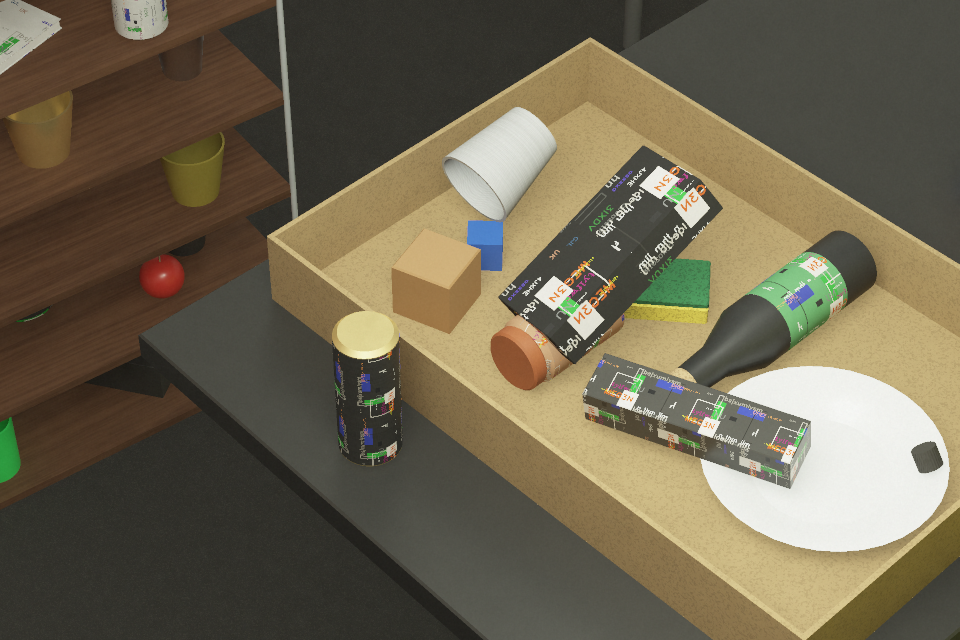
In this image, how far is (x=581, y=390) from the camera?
1.914m

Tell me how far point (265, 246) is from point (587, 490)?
4.609ft

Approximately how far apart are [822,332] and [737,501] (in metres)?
0.227

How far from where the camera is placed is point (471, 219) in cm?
206.6

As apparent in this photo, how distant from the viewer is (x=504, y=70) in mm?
3631

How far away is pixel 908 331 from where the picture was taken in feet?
6.448

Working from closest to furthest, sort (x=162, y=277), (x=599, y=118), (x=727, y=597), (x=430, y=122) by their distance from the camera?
(x=727, y=597) < (x=599, y=118) < (x=162, y=277) < (x=430, y=122)

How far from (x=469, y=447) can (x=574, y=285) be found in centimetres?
15.9

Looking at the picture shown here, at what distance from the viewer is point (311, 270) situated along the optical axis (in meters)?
1.914

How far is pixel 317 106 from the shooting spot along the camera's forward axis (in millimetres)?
3566

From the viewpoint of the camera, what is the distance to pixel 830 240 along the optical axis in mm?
1962

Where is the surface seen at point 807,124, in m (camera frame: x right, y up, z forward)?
(0.313, 0.187, 2.168)

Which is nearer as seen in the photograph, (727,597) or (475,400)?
(727,597)

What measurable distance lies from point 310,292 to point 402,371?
116 mm

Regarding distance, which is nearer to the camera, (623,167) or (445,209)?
(623,167)

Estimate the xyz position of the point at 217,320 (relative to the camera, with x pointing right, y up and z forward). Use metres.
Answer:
(-0.229, 0.000, 1.977)

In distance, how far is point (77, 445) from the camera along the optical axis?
3.039 metres
